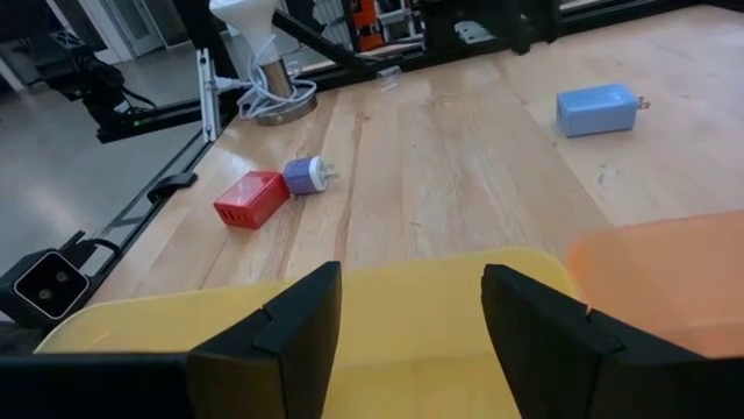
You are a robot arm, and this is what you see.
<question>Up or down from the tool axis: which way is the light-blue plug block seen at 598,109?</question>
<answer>up</answer>
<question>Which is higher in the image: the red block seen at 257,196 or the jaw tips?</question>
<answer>the red block seen at 257,196</answer>
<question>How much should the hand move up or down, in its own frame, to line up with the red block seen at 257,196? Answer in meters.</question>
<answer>0.050 meters down</answer>
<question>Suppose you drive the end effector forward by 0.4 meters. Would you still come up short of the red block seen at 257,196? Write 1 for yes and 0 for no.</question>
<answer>0</answer>
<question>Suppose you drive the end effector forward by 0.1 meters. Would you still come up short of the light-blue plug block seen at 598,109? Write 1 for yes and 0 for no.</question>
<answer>1</answer>
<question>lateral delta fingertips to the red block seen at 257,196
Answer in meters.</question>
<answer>0.117 meters left</answer>
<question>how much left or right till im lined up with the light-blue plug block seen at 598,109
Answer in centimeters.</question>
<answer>18.2 centimeters right</answer>
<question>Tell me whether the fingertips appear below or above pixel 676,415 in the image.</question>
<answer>above</answer>
